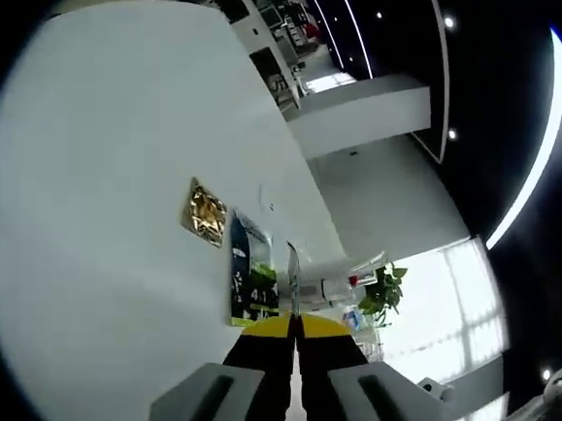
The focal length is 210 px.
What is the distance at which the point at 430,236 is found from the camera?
2.152 m

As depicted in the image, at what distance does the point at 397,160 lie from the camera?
2963 mm

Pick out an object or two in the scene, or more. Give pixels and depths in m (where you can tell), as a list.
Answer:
- white table (100,169)
- small gold packet (205,212): 0.219 m

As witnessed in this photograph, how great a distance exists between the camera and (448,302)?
1.644m

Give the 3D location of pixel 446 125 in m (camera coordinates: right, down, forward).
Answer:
(2.221, -1.212, 1.945)

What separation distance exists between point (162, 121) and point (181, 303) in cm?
18.6

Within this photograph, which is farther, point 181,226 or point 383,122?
point 383,122

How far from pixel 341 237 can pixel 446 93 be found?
2468 mm

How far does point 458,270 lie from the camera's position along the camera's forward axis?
5.830ft

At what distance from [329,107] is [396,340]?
2.913 m

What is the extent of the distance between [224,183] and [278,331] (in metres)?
0.227

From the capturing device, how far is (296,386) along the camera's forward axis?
25.8 centimetres

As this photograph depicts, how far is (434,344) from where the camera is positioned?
1.458 m

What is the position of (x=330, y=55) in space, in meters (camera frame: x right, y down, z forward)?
(1.374, -4.645, 4.695)

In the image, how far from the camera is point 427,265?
2027mm

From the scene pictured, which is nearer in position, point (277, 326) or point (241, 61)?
point (277, 326)

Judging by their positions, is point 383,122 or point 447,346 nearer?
point 447,346

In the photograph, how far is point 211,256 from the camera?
20.9 cm
